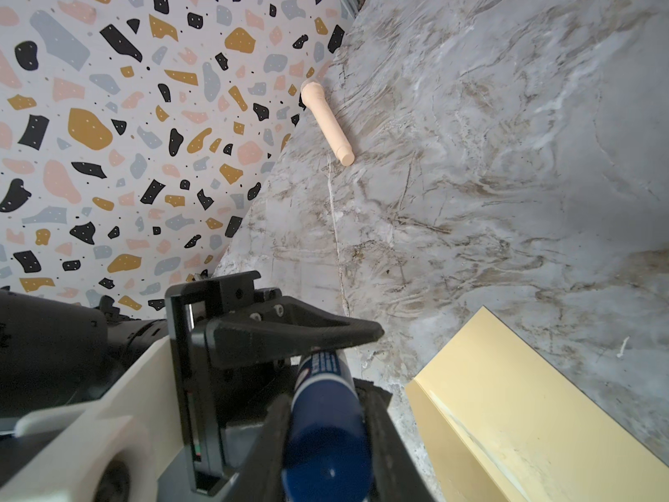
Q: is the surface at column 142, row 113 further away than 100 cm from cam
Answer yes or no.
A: No.
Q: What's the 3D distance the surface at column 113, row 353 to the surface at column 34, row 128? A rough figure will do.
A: 51 cm.
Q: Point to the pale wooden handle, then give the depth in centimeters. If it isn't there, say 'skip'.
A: column 328, row 126, 52 cm
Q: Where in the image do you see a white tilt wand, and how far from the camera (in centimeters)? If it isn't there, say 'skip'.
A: skip
